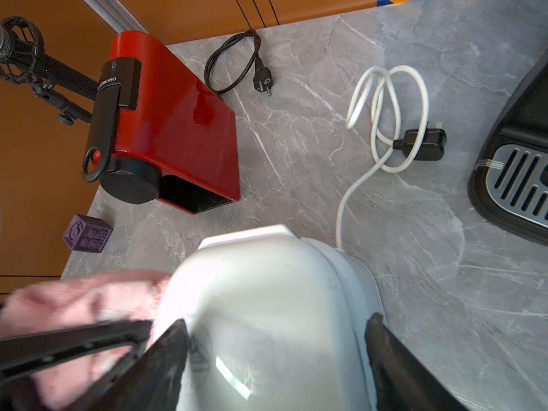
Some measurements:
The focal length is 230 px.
Give me the depth of the spot at pixel x=309, y=355. Measure in metres.
0.083
How far from the camera would you say the spot at pixel x=83, y=85 is (metres)?
0.467
How much farther from the camera is the spot at pixel x=383, y=41 than the spot at pixel x=474, y=130 (metres)?
0.089
Of the spot at pixel x=133, y=122 and the spot at pixel x=28, y=301, which is a longer way from the camera?
spot at pixel x=133, y=122
